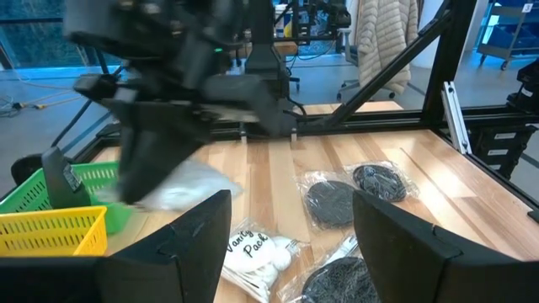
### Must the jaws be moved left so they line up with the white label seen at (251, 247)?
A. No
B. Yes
B

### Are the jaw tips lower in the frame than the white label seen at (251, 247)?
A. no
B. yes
A

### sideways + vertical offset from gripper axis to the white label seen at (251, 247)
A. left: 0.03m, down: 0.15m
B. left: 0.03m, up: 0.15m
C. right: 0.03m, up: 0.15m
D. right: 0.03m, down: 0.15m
A

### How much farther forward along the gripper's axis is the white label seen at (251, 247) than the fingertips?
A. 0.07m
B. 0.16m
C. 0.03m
B

